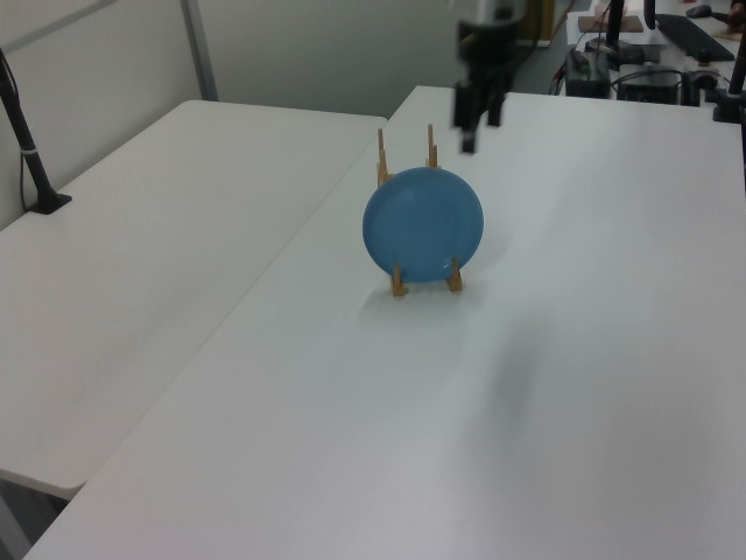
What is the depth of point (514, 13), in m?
0.847
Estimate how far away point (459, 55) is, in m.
0.904
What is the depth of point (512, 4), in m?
0.838
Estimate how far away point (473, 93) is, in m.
0.880
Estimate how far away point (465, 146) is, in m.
0.943
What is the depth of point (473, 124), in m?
0.917
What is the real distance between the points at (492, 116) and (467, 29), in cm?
16.4
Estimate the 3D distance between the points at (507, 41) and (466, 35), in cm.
5.0
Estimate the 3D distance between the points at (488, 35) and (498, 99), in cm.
14.1
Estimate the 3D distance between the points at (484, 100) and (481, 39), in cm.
8.0
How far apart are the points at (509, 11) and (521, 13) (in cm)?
2.3
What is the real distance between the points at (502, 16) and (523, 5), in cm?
3.5
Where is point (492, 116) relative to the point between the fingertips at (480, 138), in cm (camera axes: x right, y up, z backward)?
2.0, 3.6, -2.1
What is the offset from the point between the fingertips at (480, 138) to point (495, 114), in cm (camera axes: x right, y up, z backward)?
2.4, 3.6, -1.8
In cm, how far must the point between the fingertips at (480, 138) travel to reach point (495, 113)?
4.8
